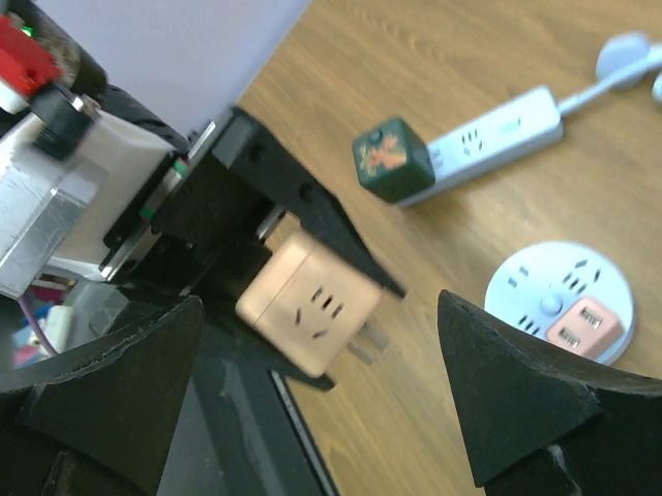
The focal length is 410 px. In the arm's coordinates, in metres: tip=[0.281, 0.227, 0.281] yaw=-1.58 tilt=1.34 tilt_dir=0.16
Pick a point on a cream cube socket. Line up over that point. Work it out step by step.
Cream cube socket: at (306, 302)
Spot straight below the gripper: (509, 371)
Offset right in the picture ≈ -0.035 m
Offset up in the picture ≈ 0.016 m
Picture right, in the arm's axes = (cos(yaw), sin(yaw)) = (cos(-1.58), sin(-1.58)) = (-0.009, -1.000)
Picture up, in the arm's axes = (-sin(yaw), cos(yaw)) = (1.000, -0.009)
Move = offset right · picture right + offset up · picture up = -0.035 · (-0.009, -1.000) + 0.016 · (1.000, -0.009) = (0.016, 0.035) m
Goal = tip + move = (0.281, 0.227) + (0.016, 0.035) = (0.297, 0.262) m
Length of the move = √(0.016² + 0.035²) = 0.038 m
Lined up to begin with (within 0.02 m)? 0.038 ≥ 0.02, so no
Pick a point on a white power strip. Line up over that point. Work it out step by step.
White power strip: at (528, 123)
Spot straight below the gripper: (509, 371)
Offset right in the picture ≈ 0.061 m
Offset up in the picture ≈ 0.202 m
Picture right, in the arm's axes = (cos(yaw), sin(yaw)) = (cos(-1.58), sin(-1.58)) = (-0.009, -1.000)
Picture up, in the arm's axes = (-sin(yaw), cos(yaw)) = (1.000, -0.009)
Move = offset right · picture right + offset up · picture up = 0.061 · (-0.009, -1.000) + 0.202 · (1.000, -0.009) = (0.201, -0.063) m
Goal = tip + move = (0.281, 0.227) + (0.201, -0.063) = (0.482, 0.164) m
Length of the move = √(0.201² + (-0.063)²) = 0.211 m
Lined up to begin with (within 0.02 m)? 0.211 ≥ 0.02, so no
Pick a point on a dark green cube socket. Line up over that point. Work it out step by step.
Dark green cube socket: at (391, 157)
Spot straight below the gripper: (509, 371)
Offset right in the picture ≈ -0.046 m
Offset up in the picture ≈ 0.180 m
Picture right, in the arm's axes = (cos(yaw), sin(yaw)) = (cos(-1.58), sin(-1.58)) = (-0.009, -1.000)
Picture up, in the arm's axes = (-sin(yaw), cos(yaw)) = (1.000, -0.009)
Move = offset right · picture right + offset up · picture up = -0.046 · (-0.009, -1.000) + 0.180 · (1.000, -0.009) = (0.180, 0.044) m
Goal = tip + move = (0.281, 0.227) + (0.180, 0.044) = (0.461, 0.271) m
Length of the move = √(0.180² + 0.044²) = 0.185 m
Lined up to begin with (within 0.02 m)? 0.185 ≥ 0.02, so no
